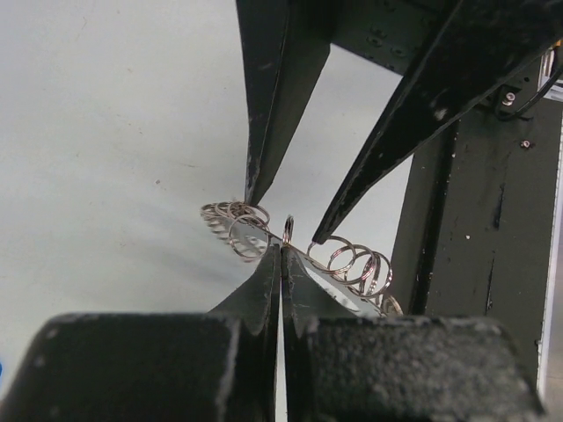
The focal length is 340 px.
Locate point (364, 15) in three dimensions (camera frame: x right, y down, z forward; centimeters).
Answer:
(2.7, -6.7, 11.5)

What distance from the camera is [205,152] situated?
1.172ft

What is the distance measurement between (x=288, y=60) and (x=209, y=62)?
0.31 meters

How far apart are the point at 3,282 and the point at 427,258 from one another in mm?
407

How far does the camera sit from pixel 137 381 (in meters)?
0.03

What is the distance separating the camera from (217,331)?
0.111 feet

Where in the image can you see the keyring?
[352,259]

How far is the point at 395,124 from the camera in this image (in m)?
0.10

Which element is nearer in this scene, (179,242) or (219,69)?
(179,242)

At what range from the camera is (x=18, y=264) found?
31.9 centimetres

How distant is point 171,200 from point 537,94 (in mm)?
427

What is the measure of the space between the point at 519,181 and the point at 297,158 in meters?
0.24

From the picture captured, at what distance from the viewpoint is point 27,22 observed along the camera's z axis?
375 millimetres

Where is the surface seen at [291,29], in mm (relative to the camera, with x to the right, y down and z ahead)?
(2, -54, 99)

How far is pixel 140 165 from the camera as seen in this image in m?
0.35

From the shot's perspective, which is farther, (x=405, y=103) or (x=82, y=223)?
(x=82, y=223)

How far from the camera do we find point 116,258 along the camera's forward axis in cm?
32.6

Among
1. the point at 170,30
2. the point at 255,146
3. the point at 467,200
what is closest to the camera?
the point at 255,146
